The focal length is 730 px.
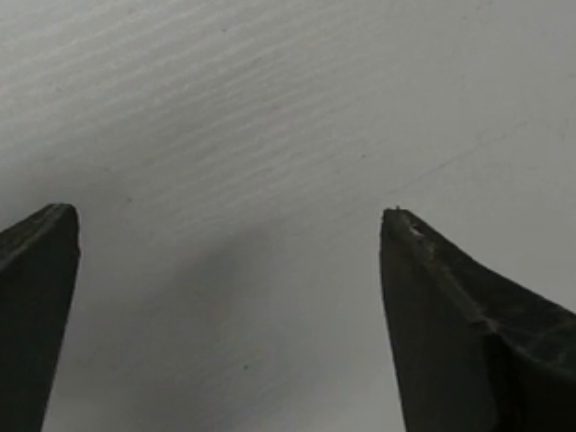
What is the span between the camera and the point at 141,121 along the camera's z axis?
0.22 meters

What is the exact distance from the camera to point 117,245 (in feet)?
0.76

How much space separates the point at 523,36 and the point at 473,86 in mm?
25

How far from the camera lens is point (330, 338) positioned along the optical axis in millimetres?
264

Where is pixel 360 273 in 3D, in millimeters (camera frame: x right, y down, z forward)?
(25, 20, 260)

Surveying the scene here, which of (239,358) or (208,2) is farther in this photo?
(239,358)

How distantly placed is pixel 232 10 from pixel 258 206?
0.06 m

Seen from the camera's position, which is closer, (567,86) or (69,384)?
(69,384)

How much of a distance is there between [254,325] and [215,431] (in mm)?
41

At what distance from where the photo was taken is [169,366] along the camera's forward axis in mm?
248

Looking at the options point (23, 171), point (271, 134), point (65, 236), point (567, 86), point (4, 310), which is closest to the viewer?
point (4, 310)

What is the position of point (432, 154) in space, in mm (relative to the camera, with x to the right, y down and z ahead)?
(50, -22, 256)

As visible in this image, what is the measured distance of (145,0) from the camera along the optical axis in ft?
0.69

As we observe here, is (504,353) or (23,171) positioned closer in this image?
(504,353)

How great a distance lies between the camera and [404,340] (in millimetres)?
130

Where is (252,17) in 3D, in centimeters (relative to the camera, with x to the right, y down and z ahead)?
(-1.1, -6.2, 22.2)

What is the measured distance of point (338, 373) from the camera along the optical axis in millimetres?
269

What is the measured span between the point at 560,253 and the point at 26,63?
0.673ft

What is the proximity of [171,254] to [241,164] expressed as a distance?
0.04 metres

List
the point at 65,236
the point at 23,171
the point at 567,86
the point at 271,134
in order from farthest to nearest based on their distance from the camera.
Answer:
the point at 567,86 > the point at 271,134 > the point at 23,171 > the point at 65,236

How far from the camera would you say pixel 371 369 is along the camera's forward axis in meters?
0.27

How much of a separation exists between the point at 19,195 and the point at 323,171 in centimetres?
9.7

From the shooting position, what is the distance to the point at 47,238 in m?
0.13
